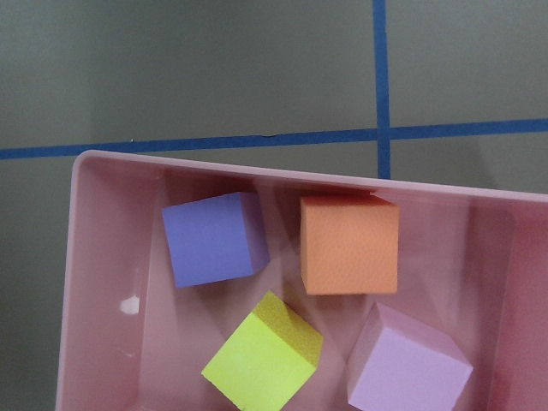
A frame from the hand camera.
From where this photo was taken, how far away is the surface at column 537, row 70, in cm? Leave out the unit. 30
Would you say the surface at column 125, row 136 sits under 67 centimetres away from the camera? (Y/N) Y
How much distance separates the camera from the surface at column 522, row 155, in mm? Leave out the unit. 309
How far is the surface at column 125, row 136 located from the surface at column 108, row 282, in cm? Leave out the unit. 14
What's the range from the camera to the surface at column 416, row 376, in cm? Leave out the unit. 27
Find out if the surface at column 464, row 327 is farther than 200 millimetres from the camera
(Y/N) Y
